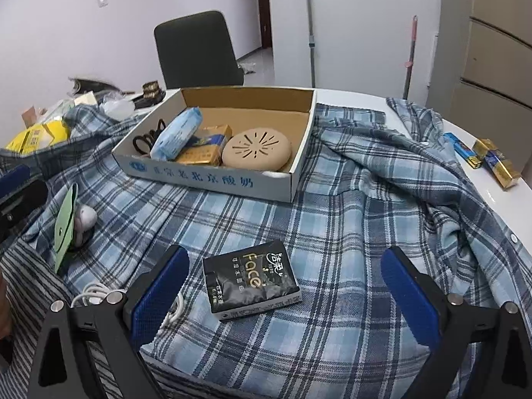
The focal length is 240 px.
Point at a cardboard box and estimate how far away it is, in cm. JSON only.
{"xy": [284, 109], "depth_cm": 35.9}
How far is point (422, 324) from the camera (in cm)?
6.1
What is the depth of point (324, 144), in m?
0.305
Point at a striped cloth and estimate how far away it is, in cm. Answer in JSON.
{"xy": [336, 355], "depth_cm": 12.6}
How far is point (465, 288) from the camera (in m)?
0.142
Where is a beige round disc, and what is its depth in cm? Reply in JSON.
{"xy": [265, 149], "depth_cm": 26.9}
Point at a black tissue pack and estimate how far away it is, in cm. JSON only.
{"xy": [252, 280], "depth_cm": 15.3}
